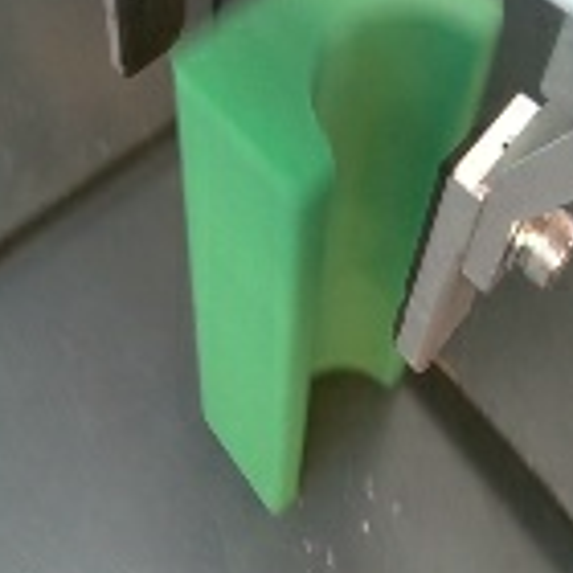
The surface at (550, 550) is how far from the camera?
18.5 centimetres.
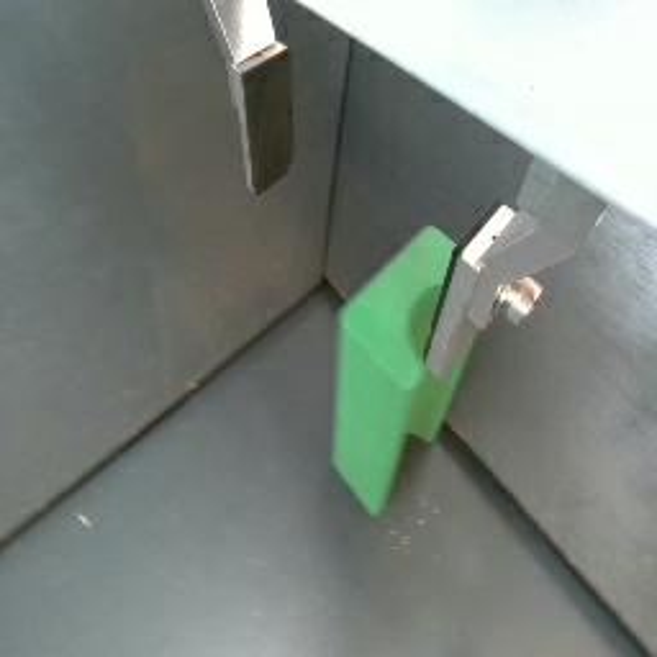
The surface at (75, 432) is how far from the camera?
21.8 centimetres.
